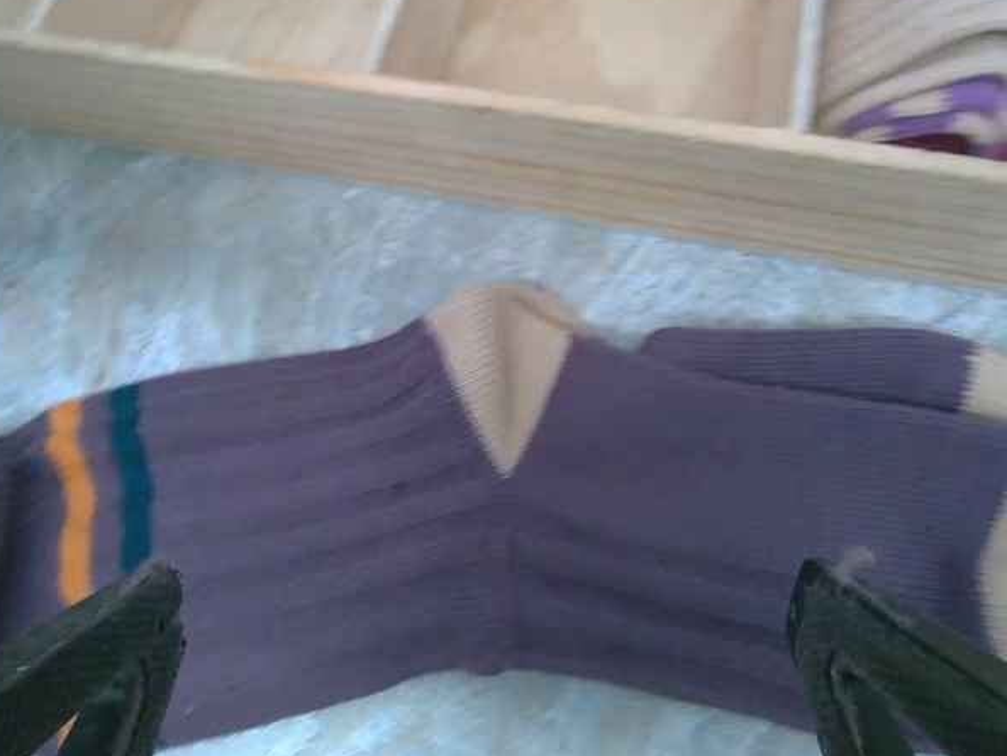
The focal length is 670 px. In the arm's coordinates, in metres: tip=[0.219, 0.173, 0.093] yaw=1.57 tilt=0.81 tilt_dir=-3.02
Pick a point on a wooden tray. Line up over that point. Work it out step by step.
Wooden tray: at (628, 88)
Going straight down, the gripper lands at: (522, 598)
Gap right in the image ≈ 0.038 m
Gap up in the image ≈ 0.159 m
Image right, in the arm's axes = (cos(yaw), sin(yaw)) = (cos(1.57), sin(1.57)) = (0.001, 1.000)
Image up, in the arm's axes = (-sin(yaw), cos(yaw)) = (-1.000, 0.001)
Move = gap right × image right + gap up × image up = 0.038 × (0.001, 1.000) + 0.159 × (-1.000, 0.001) = (-0.159, 0.038) m
Target = tip + move = (0.219, 0.173) + (-0.159, 0.038) = (0.060, 0.211) m
Length of the move = √((-0.159)² + 0.038²) = 0.163 m
Already lined up (within 0.02 m)? 0.163 ≥ 0.02, so no
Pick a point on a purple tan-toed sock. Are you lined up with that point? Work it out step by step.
Purple tan-toed sock: at (489, 490)
Going straight down, the gripper lands at: (522, 598)
Gap right in the image ≈ -0.008 m
Gap up in the image ≈ 0.026 m
Image right, in the arm's axes = (cos(yaw), sin(yaw)) = (cos(1.57), sin(1.57)) = (0.001, 1.000)
Image up, in the arm's axes = (-sin(yaw), cos(yaw)) = (-1.000, 0.001)
Move = gap right × image right + gap up × image up = -0.008 × (0.001, 1.000) + 0.026 × (-1.000, 0.001) = (-0.026, -0.008) m
Target = tip + move = (0.219, 0.173) + (-0.026, -0.008) = (0.193, 0.165) m
Length of the move = √((-0.026)² + (-0.008)²) = 0.027 m
Lined up (within 0.02 m)? 0.027 ≥ 0.02, so no
